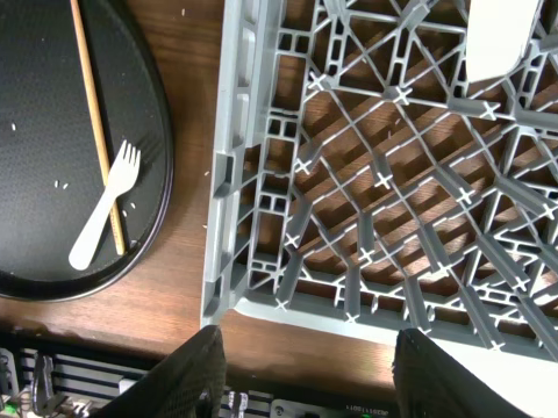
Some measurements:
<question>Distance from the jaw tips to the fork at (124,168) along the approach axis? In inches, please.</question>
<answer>10.4 inches</answer>
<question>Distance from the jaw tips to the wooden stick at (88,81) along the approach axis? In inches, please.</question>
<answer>11.1 inches</answer>
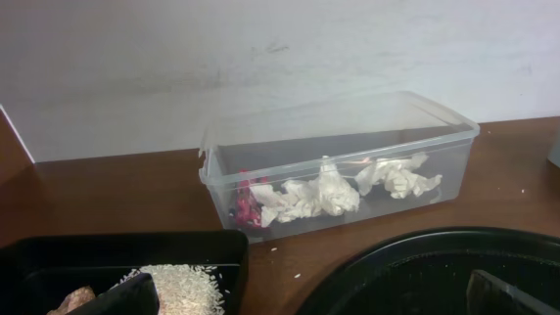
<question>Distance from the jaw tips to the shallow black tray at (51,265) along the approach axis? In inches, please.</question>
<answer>7.9 inches</answer>
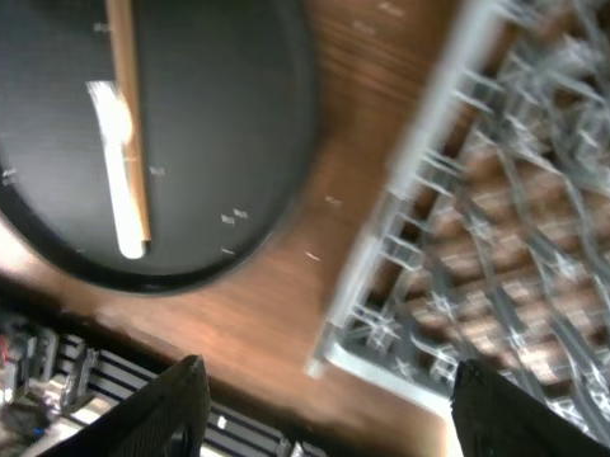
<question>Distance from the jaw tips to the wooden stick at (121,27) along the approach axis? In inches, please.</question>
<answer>12.5 inches</answer>
